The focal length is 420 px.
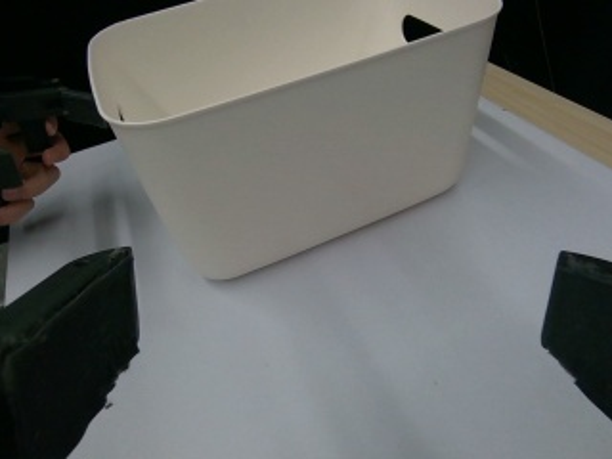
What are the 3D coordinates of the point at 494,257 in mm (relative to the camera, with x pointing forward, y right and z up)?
(305, 137, -20)

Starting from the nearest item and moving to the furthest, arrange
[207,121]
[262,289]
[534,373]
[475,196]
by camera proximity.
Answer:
1. [207,121]
2. [534,373]
3. [262,289]
4. [475,196]

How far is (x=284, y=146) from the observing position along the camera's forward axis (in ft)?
0.812

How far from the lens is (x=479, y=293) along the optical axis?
285mm

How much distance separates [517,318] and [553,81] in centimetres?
123.5

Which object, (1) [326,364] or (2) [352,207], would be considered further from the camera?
(2) [352,207]

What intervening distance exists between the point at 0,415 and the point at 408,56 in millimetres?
249

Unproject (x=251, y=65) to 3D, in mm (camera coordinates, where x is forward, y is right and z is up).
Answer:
(394, -52, 156)

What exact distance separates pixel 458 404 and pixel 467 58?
211 millimetres

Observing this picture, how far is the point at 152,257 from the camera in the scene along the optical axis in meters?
0.348

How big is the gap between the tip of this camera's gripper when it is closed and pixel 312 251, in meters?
0.218

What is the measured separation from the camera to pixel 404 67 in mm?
248

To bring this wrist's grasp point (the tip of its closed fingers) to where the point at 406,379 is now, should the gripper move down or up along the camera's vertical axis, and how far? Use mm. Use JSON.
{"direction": "down", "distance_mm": 84}

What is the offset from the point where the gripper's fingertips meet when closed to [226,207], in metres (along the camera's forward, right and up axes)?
(0.149, -0.057, 0.020)

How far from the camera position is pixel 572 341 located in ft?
0.252

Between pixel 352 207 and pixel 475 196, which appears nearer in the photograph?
pixel 352 207

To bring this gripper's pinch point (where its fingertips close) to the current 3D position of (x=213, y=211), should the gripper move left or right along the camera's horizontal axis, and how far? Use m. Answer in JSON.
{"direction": "left", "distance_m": 0.065}

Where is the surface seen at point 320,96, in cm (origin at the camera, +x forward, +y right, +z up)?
(23.5, 0.8, 7.5)

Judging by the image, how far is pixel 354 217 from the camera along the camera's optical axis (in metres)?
0.318

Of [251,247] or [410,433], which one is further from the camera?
[251,247]

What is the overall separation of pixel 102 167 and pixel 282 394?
33.3cm

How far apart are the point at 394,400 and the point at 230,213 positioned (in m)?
0.150

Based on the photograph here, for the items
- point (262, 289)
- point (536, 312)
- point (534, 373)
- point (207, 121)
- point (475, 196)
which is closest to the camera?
point (207, 121)

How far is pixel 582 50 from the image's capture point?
1.150 m

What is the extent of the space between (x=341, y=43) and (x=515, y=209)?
0.763 ft

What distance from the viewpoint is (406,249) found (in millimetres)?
320

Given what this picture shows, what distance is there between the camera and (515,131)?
1.328ft
